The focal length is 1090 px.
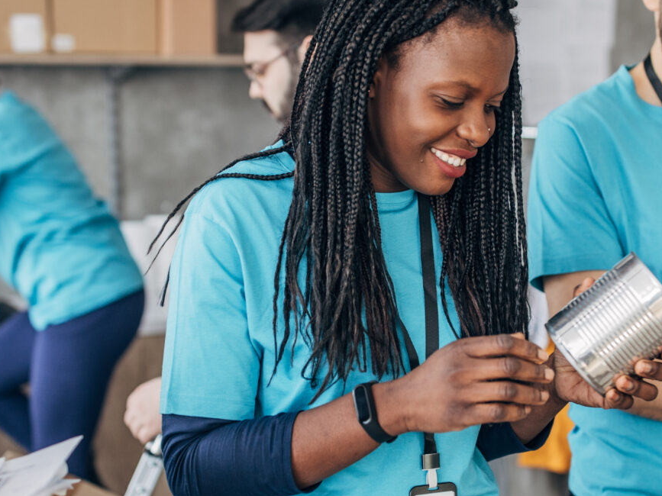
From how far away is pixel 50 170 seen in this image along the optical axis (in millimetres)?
2941

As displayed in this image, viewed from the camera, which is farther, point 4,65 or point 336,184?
point 4,65

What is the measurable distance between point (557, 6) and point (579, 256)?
3760 millimetres

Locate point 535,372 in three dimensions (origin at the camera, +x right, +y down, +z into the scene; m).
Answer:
(0.19, 0.12, 1.02)

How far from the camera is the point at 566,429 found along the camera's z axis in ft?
9.72

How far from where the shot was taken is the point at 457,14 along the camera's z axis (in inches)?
43.8

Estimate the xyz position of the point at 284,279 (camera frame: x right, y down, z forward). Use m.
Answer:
(-0.05, 0.03, 1.11)

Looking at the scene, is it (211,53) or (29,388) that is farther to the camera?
(211,53)

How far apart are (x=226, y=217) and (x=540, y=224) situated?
575 mm

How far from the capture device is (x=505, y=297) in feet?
4.10

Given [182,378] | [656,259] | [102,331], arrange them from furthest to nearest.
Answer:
[102,331]
[656,259]
[182,378]

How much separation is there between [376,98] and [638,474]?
65 centimetres

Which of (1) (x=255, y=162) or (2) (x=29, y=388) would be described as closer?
(1) (x=255, y=162)

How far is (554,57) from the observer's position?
5004mm

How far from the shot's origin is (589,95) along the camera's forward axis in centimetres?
157

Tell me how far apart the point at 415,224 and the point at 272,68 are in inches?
37.5

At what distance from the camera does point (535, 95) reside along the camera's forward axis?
491 cm

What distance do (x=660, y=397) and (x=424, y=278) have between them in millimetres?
413

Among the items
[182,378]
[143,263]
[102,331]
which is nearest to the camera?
[182,378]

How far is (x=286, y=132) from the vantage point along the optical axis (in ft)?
3.99

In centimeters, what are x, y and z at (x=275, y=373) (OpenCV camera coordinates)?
(-6, 13, 111)

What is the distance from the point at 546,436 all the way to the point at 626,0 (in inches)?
165

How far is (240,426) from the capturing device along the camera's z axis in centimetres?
105
